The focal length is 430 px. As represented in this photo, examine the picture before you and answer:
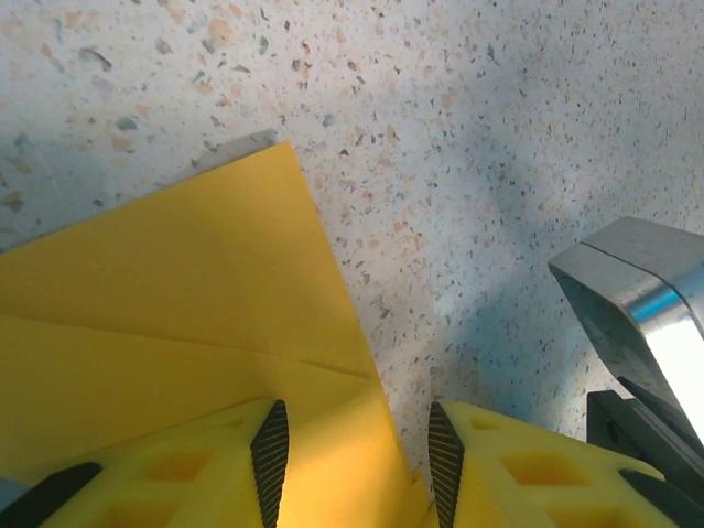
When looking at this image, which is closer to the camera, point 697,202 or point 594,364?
point 594,364

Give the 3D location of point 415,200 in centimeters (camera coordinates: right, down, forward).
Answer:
(1.7, -1.7, 11.8)

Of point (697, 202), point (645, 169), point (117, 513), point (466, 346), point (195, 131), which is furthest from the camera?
point (697, 202)

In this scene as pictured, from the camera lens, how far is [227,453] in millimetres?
66

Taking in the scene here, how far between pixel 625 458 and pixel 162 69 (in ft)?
0.327

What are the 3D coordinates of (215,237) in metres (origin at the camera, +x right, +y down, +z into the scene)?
(-0.027, -0.005, 0.083)

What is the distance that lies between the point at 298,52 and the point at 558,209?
12.1 centimetres

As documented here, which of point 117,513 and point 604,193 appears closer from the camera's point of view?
point 117,513

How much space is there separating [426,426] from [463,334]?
30 millimetres

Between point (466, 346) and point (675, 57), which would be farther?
point (675, 57)

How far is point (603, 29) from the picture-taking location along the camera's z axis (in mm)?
177

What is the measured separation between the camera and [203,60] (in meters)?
0.080

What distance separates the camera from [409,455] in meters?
0.125

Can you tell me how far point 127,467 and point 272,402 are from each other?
0.029 m

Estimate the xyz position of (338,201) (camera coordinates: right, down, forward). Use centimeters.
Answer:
(-0.3, -1.5, 10.2)

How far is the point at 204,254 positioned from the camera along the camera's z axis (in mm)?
82

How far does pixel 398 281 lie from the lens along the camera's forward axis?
0.116 meters

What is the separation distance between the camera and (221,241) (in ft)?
0.277

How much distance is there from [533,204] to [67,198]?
14.2 cm

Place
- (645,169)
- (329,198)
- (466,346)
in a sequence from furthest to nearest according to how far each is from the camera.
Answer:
(645,169) > (466,346) > (329,198)

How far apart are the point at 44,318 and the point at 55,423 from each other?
0.018m

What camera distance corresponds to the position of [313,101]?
0.313 ft

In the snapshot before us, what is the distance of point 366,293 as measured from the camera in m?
0.109
